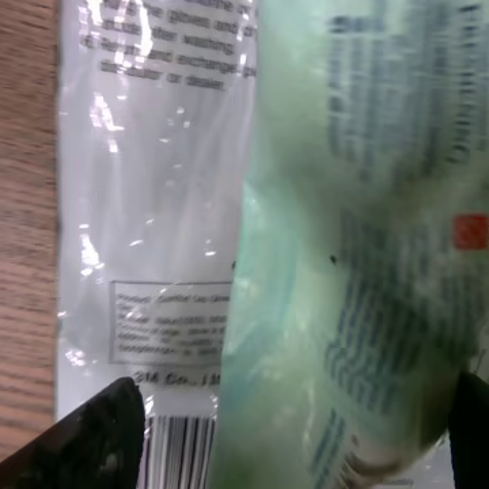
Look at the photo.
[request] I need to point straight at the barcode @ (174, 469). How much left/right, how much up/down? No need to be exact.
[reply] 0.03 metres to the left and 0.04 metres down in the gripper frame.
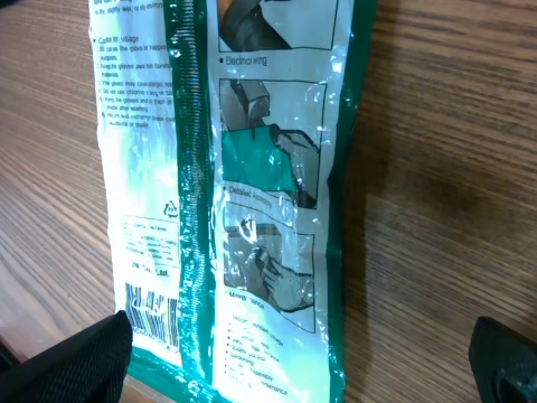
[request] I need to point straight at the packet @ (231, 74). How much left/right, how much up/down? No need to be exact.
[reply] 0.02 metres to the left and 0.06 metres up in the gripper frame.
